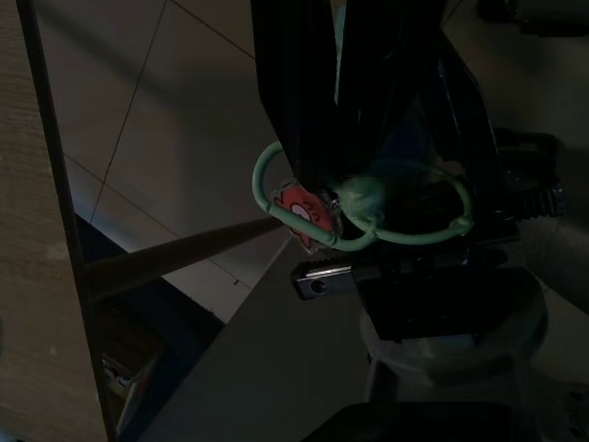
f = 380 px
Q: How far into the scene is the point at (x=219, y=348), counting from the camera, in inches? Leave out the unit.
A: 23.1
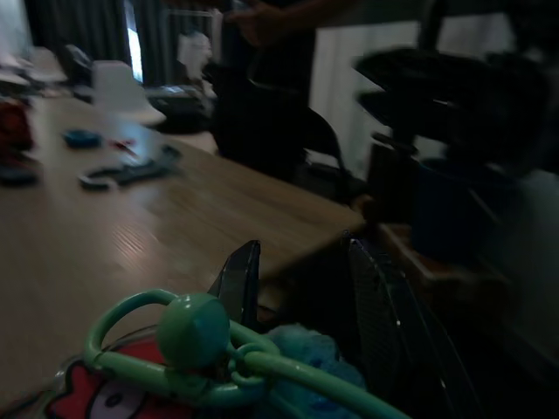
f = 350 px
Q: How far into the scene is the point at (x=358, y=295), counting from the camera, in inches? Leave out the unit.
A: 3.7
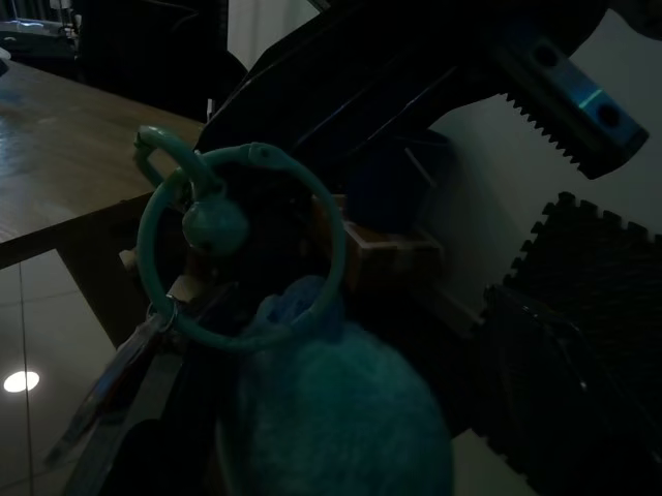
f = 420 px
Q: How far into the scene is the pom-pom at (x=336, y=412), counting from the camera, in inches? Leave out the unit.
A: 3.0
